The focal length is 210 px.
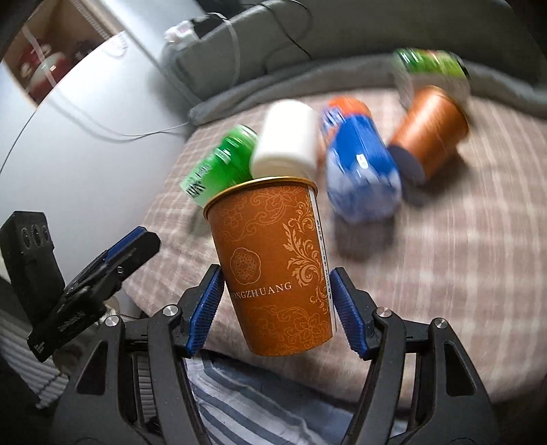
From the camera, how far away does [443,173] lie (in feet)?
0.537

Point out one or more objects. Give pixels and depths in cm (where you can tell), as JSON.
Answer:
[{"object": "orange paper cup", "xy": [273, 260], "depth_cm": 9.5}, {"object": "checked blanket", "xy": [462, 239]}]

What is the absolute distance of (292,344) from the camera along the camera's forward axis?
89mm

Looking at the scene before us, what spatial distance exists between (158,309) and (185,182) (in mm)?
186

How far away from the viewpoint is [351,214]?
0.171m

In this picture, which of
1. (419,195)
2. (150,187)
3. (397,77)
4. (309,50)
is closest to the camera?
(419,195)

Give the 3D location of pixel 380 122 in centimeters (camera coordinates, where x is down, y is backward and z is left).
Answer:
(-12.6, -23.8, -14.1)

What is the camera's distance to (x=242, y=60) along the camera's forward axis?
355 mm

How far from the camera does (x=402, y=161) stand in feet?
0.555

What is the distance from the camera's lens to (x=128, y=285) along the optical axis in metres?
0.316

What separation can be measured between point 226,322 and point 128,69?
1.997 feet

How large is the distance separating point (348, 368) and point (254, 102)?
0.460m

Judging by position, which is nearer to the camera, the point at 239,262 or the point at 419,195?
the point at 239,262

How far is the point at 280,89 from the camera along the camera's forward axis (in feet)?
1.170

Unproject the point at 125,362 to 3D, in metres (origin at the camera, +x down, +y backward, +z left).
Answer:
(0.056, -0.050, 0.057)

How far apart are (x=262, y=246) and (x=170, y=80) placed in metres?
0.610

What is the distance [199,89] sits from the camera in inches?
18.16
